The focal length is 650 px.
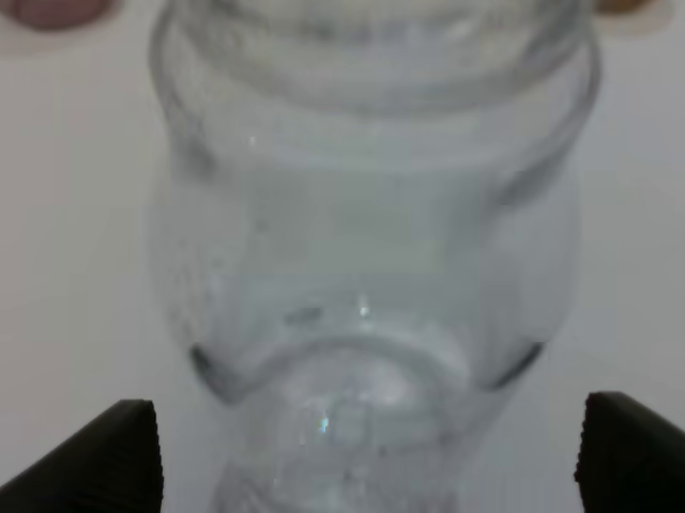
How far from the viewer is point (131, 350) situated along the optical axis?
0.180m

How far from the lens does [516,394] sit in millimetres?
182

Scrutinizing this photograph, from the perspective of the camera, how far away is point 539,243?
21.9cm

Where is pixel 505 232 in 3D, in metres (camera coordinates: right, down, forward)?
(0.056, -0.007, 0.223)

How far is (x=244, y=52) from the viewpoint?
285mm

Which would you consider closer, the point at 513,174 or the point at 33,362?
the point at 33,362

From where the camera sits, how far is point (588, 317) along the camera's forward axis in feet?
0.637

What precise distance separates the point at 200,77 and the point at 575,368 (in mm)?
186

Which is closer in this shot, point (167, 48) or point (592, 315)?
point (592, 315)

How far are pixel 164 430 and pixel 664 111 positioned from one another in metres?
0.221

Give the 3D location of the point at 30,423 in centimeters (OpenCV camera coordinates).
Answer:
(-7.8, 4.3, 16.5)

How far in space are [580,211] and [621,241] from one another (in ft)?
0.055

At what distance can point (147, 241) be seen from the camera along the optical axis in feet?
0.696

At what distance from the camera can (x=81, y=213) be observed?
21.2 centimetres

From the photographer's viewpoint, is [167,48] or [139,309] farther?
[167,48]

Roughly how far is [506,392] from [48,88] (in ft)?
0.667

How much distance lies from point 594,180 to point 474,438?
4.33 inches

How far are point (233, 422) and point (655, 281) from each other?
0.439 ft

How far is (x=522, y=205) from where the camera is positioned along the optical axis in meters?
0.231

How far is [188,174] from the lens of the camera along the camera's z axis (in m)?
0.236

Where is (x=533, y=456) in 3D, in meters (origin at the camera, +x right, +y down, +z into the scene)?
(0.049, 0.053, 0.168)
